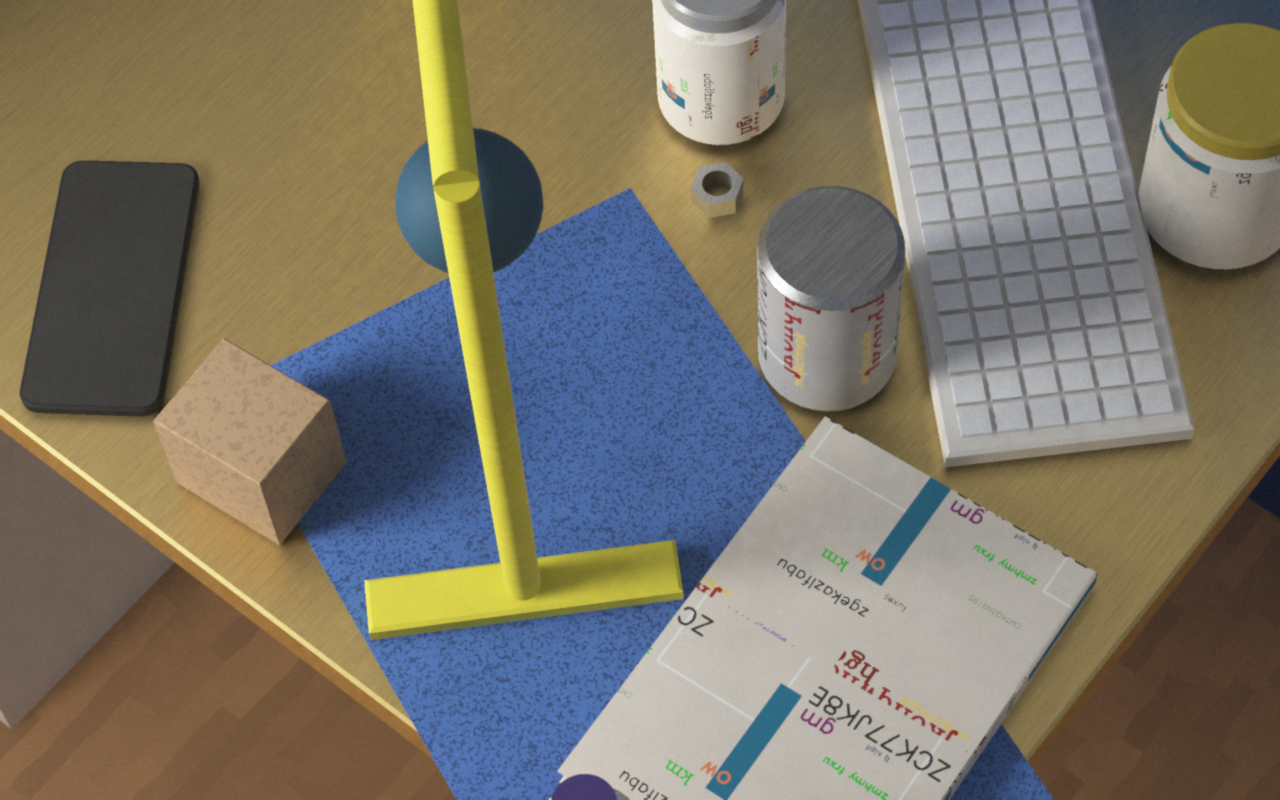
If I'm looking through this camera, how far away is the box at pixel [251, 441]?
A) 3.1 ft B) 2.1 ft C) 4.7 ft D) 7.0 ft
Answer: C
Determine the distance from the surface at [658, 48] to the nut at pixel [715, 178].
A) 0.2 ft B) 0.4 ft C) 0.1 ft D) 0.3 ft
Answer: D
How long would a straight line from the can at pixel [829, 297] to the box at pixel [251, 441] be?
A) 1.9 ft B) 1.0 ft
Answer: B
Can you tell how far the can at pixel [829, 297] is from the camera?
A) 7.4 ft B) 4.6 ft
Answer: B
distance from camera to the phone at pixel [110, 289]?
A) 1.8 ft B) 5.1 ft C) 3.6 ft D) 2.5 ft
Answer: B
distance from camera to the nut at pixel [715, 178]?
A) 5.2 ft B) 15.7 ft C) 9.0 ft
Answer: A
